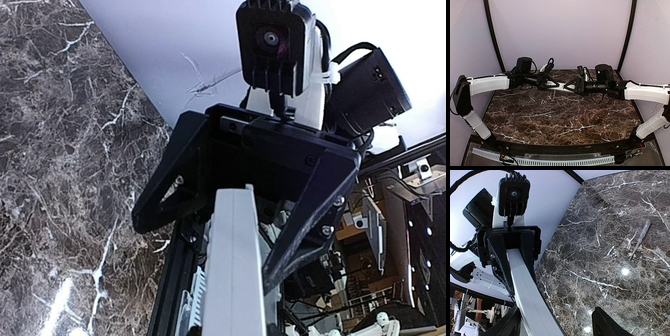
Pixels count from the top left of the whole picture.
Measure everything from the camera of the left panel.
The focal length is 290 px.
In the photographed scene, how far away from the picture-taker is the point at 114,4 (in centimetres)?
56.3

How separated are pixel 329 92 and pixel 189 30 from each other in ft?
1.61

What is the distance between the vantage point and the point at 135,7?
57.0 cm

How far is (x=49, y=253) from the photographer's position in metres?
0.28

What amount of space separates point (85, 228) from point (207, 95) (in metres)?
0.46

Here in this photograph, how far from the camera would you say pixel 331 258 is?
3656 millimetres

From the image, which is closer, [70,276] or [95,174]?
[70,276]

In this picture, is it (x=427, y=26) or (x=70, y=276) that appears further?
(x=427, y=26)

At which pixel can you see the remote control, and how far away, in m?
(233, 282), 0.092 m

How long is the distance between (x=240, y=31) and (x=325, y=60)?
0.05 meters

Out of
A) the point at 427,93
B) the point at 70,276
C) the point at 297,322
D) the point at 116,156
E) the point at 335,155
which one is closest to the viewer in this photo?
the point at 335,155

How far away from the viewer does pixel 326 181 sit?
13.4 centimetres

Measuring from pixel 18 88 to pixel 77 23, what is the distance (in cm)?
24.1

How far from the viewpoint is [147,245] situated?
448 mm

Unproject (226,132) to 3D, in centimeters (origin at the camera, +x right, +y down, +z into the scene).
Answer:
(0.3, -2.4, 19.3)

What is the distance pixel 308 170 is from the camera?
0.528 ft

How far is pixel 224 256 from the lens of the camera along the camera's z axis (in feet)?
0.34

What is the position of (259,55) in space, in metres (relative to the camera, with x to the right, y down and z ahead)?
(0.018, -0.057, 0.138)
